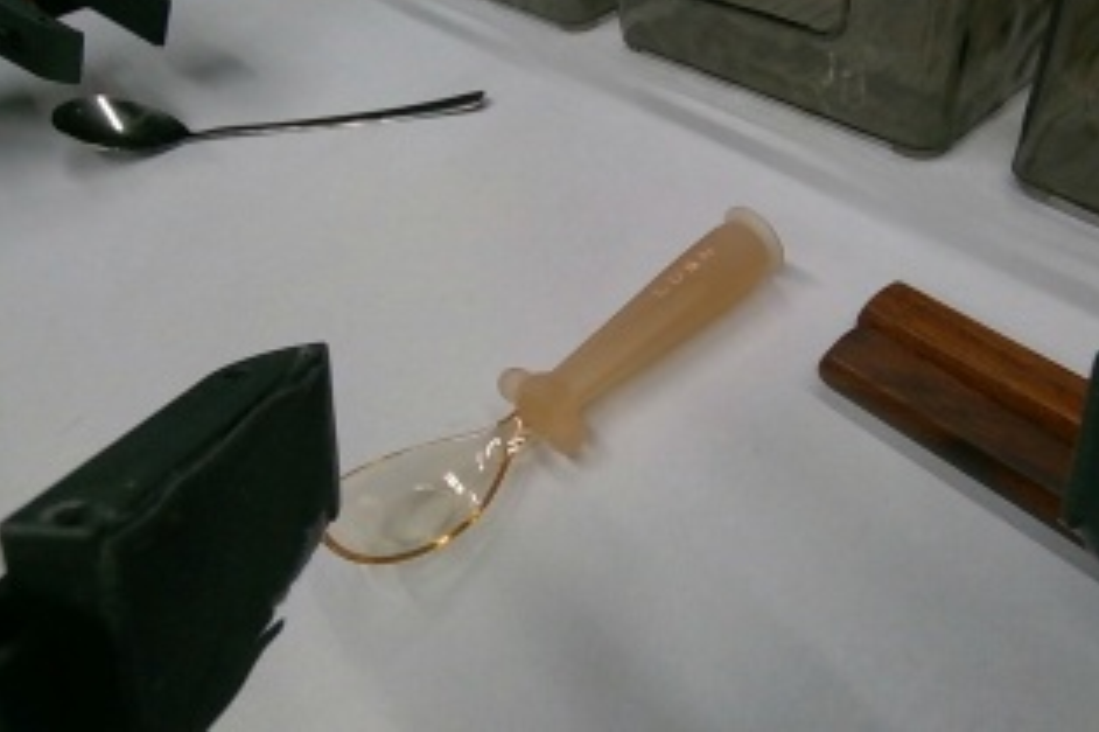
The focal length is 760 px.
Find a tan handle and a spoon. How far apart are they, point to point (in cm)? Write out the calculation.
Tan handle: at (733, 257), depth ≈ 19.2 cm
Spoon: at (414, 495), depth ≈ 17.4 cm
Gap across the image ≈ 9.4 cm
Depth gap = 19.2 - 17.4 = 1.8 cm
Straight-line distance = √(gap across the image² + depth gap²) = √(9.4² + 1.8²) = 9.6 cm
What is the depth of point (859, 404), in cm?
17.1
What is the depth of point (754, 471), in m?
0.164
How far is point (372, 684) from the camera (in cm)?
14.6
